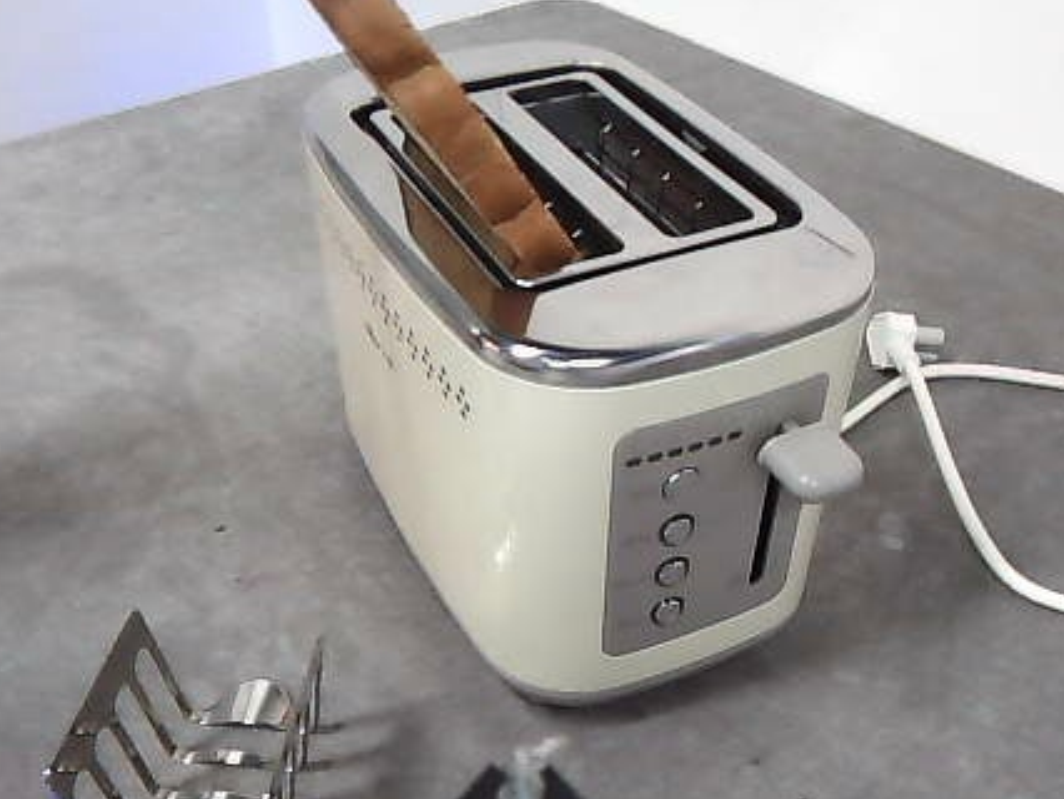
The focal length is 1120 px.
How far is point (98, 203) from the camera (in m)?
0.775
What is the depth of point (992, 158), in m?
0.820
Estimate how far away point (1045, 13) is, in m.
0.745
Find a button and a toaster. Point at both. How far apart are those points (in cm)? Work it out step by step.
Button: pixel (683, 523), depth ≈ 39.2 cm
Toaster: pixel (605, 453), depth ≈ 35.9 cm
Difference across the image ≈ 3.6 cm
Depth difference = 39.2 - 35.9 = 3.3 cm
Distance = sqrt(difference across the image^2 + depth difference^2) = sqrt(3.6^2 + 3.3^2) = 4.9 cm
